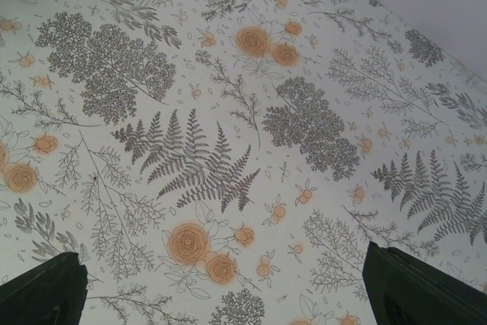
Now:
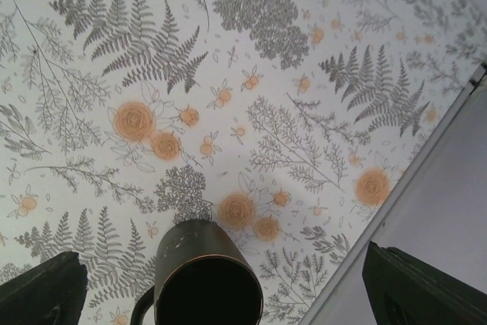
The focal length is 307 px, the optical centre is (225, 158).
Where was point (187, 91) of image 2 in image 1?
[241, 209]
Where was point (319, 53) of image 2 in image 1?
[370, 162]
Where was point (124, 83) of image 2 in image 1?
[178, 205]
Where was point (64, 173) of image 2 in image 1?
[115, 303]
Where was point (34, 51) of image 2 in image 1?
[94, 178]
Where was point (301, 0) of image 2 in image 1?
[346, 113]
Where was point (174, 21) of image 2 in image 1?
[226, 142]
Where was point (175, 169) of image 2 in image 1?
[231, 294]
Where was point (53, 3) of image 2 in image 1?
[114, 133]
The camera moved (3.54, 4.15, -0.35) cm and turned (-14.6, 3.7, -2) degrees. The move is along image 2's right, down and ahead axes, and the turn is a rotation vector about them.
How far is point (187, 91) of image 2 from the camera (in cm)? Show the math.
Same point in image 1: (241, 209)
Lens distortion: small
With the camera's turn undone = (241, 209) rotated by (14.6, -3.7, 2) degrees = (221, 130)
Shift in y = 130 - 91 = 39 px
Pixels from centre = 130 - 158 = -28 px
Depth = (focal length * move down - pixels from centre * move ahead) / shift = (307 * 4.15 - (-28) * (-0.35)) / 39 = (1274.05 - 9.8) / 39 = 1264.25 / 39 = 32.4 cm
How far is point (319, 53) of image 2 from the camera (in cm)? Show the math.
Same point in image 1: (370, 162)
Lens distortion: small
With the camera's turn undone = (370, 162) rotated by (14.6, -3.7, 2) degrees = (351, 88)
Shift in y = 88 - 53 = 35 px
Pixels from centre = 88 - 158 = -70 px
Depth = (focal length * move down - pixels from centre * move ahead) / shift = (307 * 4.15 - (-70) * (-0.35)) / 35 = (1274.05 - 24.5) / 35 = 1249.55 / 35 = 35.7 cm
